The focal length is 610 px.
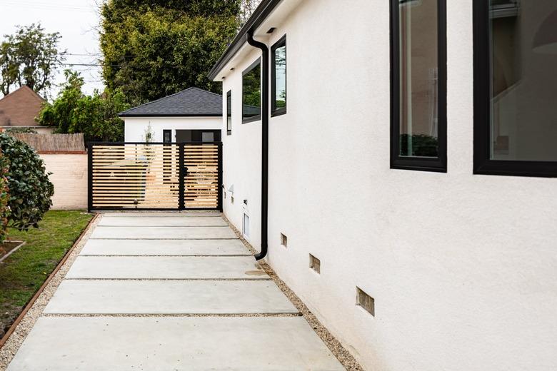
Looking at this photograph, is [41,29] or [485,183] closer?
[485,183]

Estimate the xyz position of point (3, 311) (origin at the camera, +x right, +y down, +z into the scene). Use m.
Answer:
(-2.83, 1.30, 6.28)

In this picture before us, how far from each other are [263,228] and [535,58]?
6.83m

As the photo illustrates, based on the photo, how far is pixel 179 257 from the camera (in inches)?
380

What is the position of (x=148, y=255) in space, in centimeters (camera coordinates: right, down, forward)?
(-210, 112, 983)

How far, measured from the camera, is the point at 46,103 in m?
35.8

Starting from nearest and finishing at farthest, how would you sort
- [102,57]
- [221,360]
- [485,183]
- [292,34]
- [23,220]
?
[485,183] < [221,360] < [292,34] < [23,220] < [102,57]

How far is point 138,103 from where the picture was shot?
3547 cm

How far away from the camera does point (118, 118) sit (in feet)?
106

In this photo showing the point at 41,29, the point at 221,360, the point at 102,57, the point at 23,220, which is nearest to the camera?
the point at 221,360

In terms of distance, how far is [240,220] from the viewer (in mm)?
12398

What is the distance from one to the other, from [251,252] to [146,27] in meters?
29.9

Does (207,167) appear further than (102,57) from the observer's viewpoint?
No

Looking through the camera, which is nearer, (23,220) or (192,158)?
(23,220)

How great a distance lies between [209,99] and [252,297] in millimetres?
20504

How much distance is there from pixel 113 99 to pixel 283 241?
26377 mm

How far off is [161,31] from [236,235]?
25551mm

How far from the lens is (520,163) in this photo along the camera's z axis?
267cm

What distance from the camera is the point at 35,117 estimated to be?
40781 mm

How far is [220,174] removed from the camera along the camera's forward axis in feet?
54.6

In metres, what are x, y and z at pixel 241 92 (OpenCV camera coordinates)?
(-0.76, -1.94, 12.66)

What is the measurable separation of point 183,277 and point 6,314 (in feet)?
8.04

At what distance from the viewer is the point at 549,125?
2.55 meters
